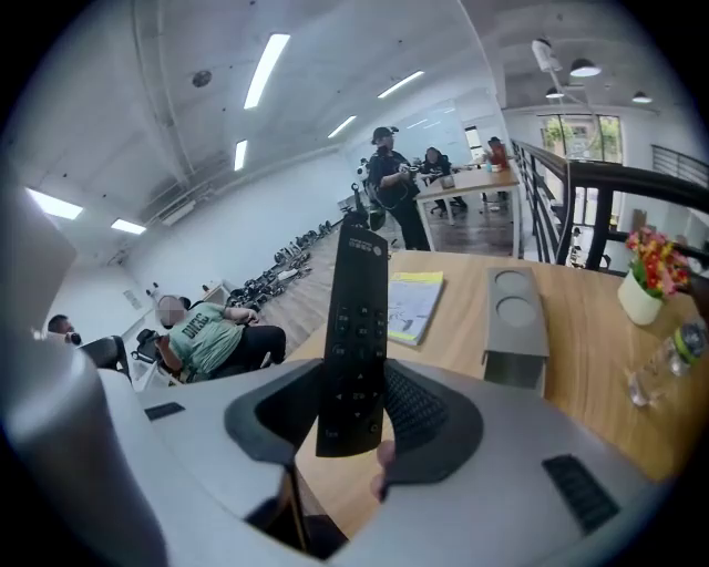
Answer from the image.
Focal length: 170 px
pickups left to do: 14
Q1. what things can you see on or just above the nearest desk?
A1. remote, booklet, grey box-like holder, potted flowers, clear bottle

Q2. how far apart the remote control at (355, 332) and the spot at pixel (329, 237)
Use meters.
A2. 5.12 m.

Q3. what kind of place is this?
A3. it looks like an open office or workshop with white walls and long ceiling lights.

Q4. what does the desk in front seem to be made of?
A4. light-coloured wood

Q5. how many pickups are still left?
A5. there are 14 pickups left to do.

